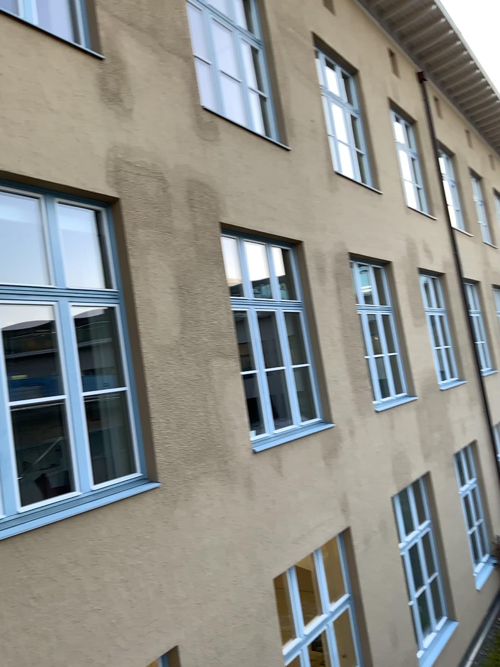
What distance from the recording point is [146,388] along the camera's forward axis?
4.78 metres

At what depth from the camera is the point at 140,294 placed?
4.86 meters

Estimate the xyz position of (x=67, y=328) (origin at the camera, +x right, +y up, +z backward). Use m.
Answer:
(-1.41, -0.02, -4.32)

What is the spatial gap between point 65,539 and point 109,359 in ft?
4.85

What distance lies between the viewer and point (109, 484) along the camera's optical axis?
4379 mm

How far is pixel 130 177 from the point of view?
4.91m

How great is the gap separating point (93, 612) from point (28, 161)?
10.8ft

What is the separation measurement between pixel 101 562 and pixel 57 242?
2462mm

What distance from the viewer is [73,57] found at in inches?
183

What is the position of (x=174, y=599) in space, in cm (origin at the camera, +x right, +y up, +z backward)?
(-61, -223, -452)

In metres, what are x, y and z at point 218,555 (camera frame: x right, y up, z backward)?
(-0.27, -2.04, -4.96)

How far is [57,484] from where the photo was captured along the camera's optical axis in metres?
4.04

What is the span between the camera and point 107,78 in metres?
4.88

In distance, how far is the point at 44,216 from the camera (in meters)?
4.34

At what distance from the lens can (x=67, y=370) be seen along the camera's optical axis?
4.25 meters
